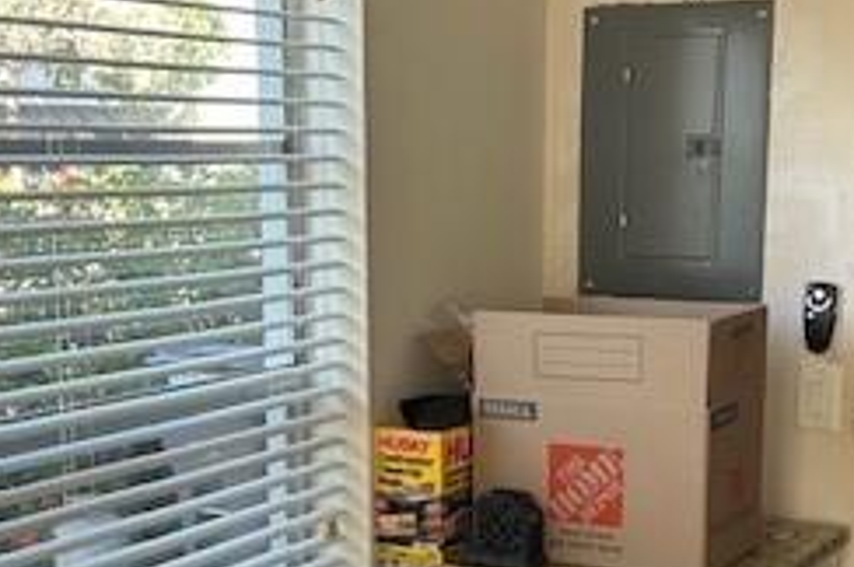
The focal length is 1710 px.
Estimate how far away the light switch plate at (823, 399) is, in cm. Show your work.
Edge pixels: (822, 357), (820, 432)
Actual size ≈ 14.3 cm
Size in pixels = √((822 - 820)² + (432 - 357)²) = 75 px
Depth = focal length · actual size / size in pixels = 1710 · 14.3 / 75 = 326.0 cm
